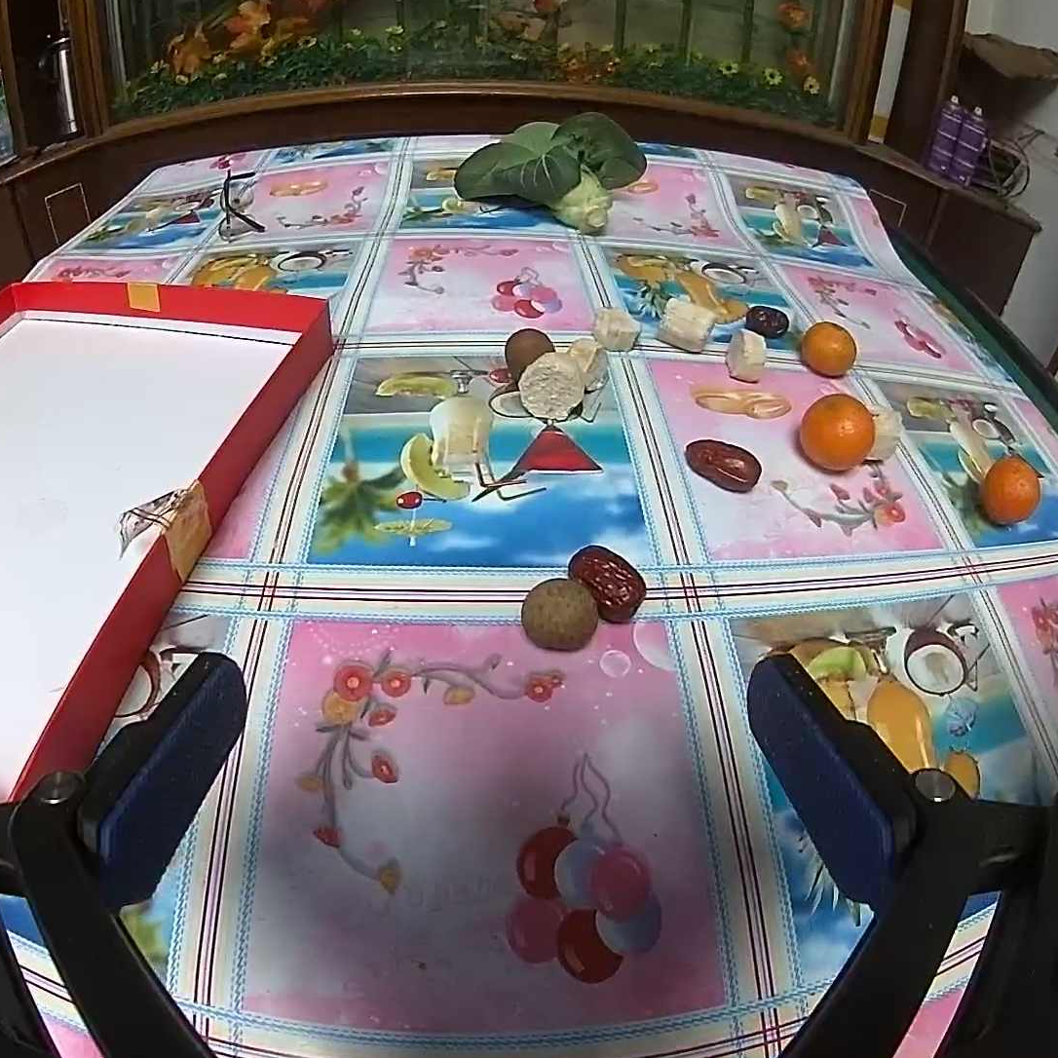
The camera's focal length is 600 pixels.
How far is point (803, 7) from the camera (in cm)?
90.4
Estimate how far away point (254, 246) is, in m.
0.379
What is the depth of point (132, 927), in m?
0.104
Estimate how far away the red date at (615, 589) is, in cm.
19.1
